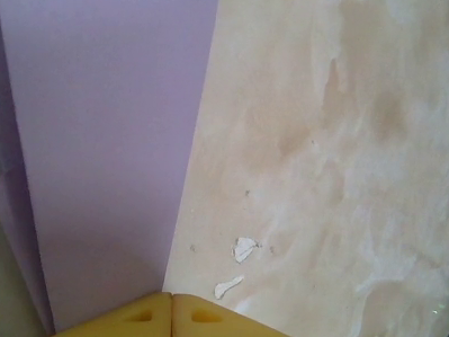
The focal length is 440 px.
Q1. What is the distance between the camera and the folded paper plane at (107, 107)?
A1. Around 6.8 cm

Q2. How big is the sideways gap from the hand to the folded paper plane at (107, 107), and which way?
A2. Left: 1.0 cm

Q3. Compute the up-down displacement of the folded paper plane at (107, 107) from the gripper's pointing axis in the gripper frame.
A3. Up: 4.9 cm

